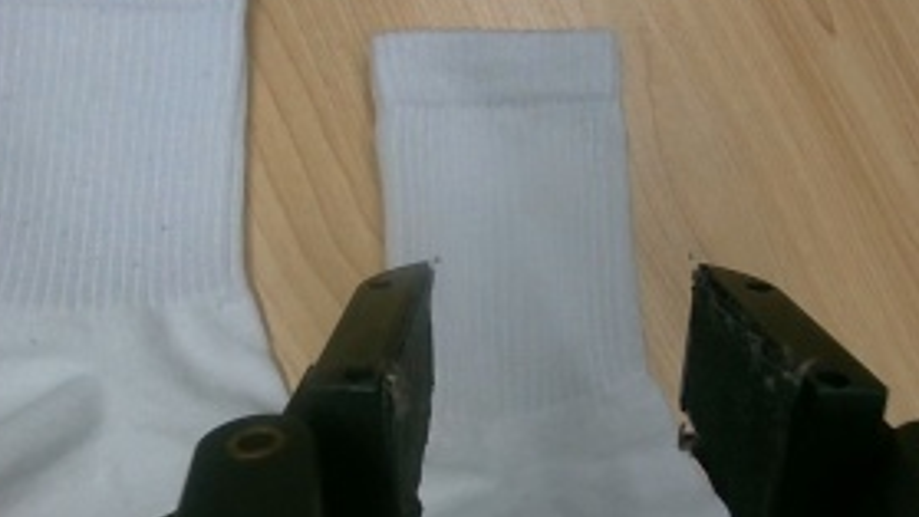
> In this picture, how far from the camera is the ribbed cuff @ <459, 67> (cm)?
19.9 centimeters
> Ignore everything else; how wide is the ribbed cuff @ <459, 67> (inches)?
0.7 inches
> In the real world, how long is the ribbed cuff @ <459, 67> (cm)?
7.1 centimeters
